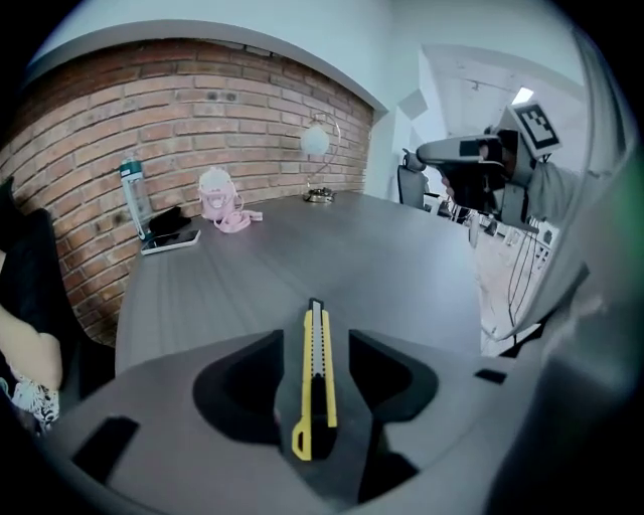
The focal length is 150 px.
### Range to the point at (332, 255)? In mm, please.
305 mm.

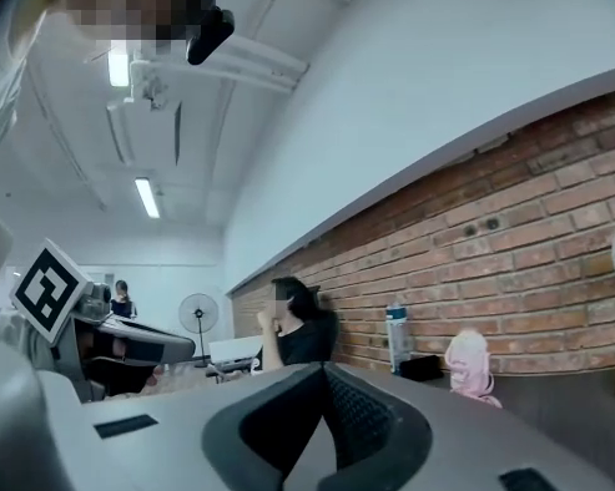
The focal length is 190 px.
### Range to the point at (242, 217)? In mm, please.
2413 mm.

